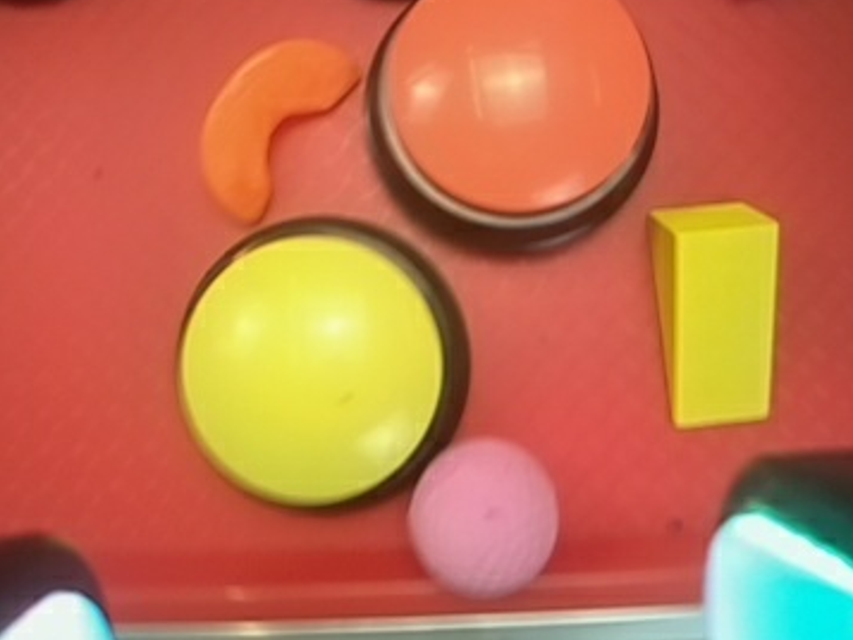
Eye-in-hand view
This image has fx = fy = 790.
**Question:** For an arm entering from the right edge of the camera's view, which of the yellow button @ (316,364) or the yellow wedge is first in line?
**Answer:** the yellow wedge

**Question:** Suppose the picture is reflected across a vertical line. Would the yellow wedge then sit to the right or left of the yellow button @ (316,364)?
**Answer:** left

